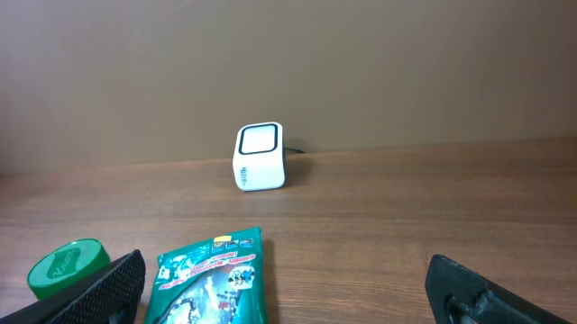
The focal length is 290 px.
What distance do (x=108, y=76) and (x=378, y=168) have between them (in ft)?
2.01

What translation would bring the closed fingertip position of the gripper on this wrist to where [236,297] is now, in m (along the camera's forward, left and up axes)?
(0.194, 0.049, -0.101)

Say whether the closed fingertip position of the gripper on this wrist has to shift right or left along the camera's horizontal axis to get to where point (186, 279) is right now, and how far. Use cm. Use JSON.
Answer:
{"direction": "left", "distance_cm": 11.1}

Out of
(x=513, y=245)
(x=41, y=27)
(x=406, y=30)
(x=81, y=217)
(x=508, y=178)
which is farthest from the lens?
(x=41, y=27)

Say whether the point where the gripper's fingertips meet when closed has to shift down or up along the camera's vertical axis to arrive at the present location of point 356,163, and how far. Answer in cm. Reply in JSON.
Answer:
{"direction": "up", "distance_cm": 3.0}

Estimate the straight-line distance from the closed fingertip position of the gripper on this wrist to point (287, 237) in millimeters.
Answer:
311

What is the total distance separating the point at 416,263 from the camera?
322mm

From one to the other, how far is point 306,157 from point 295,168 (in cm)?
4.9

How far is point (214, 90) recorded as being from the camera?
0.62 metres

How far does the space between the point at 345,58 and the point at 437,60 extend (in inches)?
6.30

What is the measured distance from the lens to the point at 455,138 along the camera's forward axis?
0.57m

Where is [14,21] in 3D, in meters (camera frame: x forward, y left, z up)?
(0.631, 0.588, 0.304)

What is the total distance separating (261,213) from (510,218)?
33.3cm

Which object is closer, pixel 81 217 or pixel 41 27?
pixel 81 217

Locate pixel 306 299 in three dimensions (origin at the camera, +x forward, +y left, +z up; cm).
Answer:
(30.2, -2.2, -14.4)

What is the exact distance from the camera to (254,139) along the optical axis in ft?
1.79

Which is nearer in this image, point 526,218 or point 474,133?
point 526,218

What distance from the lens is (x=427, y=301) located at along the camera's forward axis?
0.909 ft

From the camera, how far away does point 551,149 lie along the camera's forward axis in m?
0.49

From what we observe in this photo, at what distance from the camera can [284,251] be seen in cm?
37.3

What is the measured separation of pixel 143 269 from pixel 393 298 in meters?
0.26

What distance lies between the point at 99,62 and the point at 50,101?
0.649 ft

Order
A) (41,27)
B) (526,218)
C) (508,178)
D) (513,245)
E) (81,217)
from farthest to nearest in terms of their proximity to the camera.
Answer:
1. (41,27)
2. (81,217)
3. (508,178)
4. (526,218)
5. (513,245)

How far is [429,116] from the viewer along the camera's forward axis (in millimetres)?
559

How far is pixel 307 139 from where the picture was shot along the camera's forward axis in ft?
2.07

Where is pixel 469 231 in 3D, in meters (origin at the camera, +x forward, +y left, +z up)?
(0.352, -0.223, -0.086)
